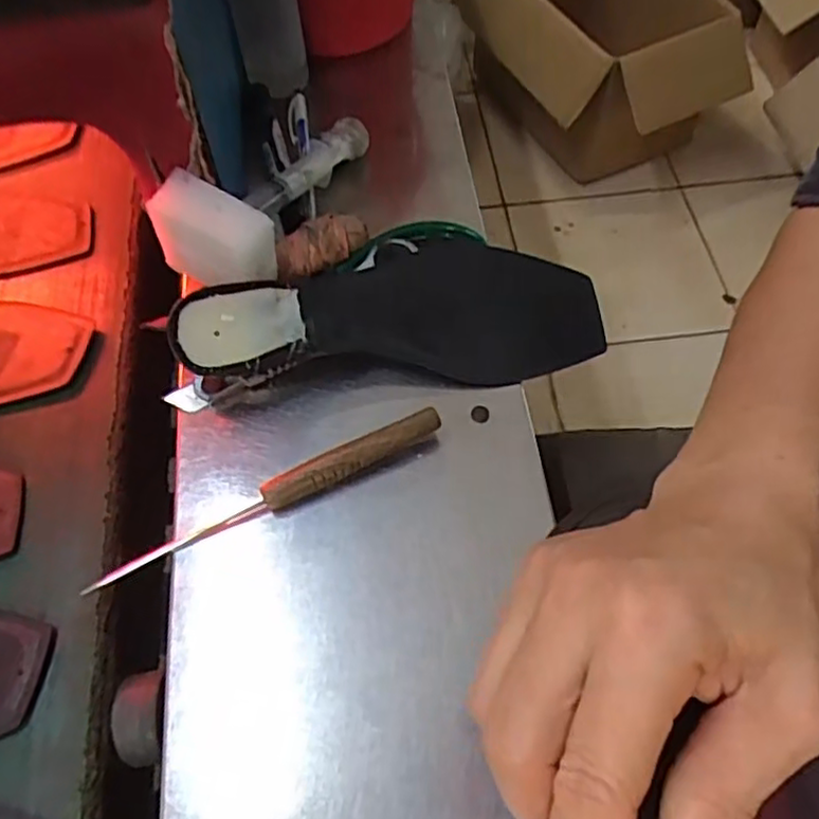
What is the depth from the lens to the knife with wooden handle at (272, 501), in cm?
37.4
